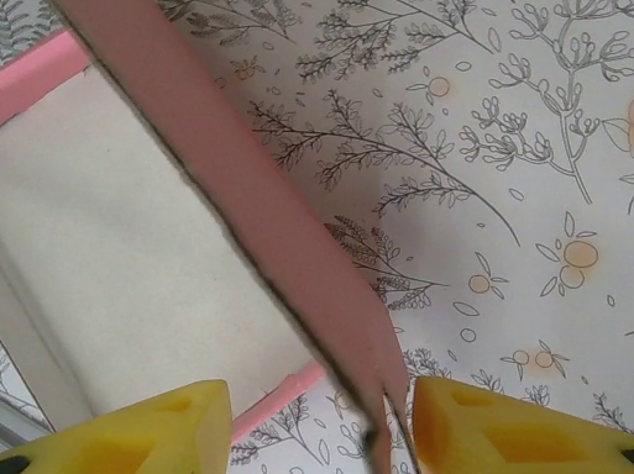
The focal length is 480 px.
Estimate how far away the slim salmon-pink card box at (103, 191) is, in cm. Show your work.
True span ~ 21.0 cm
Edge pixels: (16, 59), (256, 423)
Apparent span = sqrt((256 - 16)**2 + (423 - 59)**2) = 436 px
Depth = focal length * true span / apparent span = 480 * 21.0 / 436 = 23.1 cm
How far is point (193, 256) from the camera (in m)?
0.243
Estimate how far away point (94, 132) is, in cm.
26.0
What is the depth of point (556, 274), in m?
0.201
